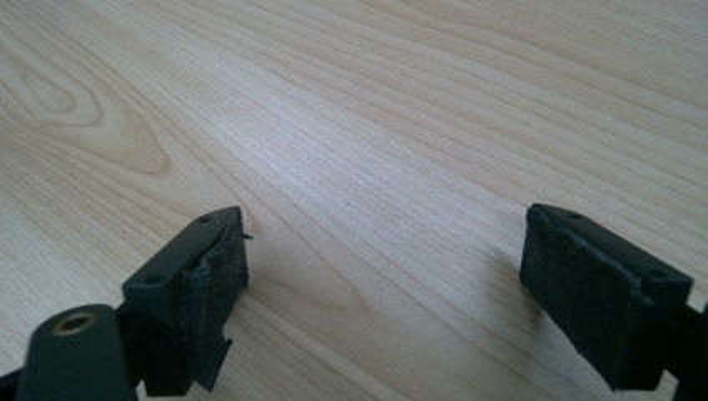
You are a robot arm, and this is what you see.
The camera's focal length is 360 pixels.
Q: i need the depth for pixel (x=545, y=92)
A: 13.8 cm
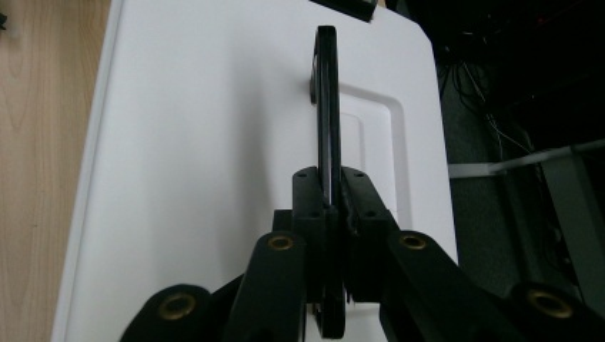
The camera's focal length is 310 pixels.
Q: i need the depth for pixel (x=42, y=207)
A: 25.9 cm
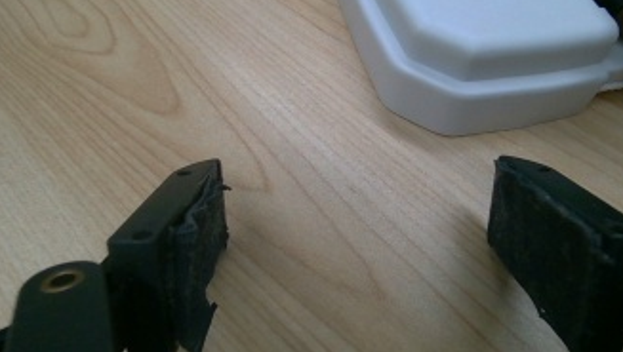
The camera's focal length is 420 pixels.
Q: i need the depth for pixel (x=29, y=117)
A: 12.6 cm
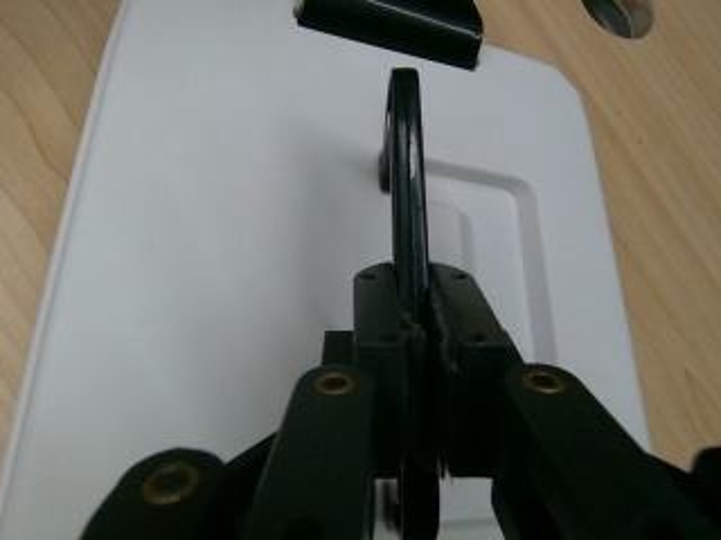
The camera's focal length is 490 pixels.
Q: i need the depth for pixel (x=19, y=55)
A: 17.4 cm
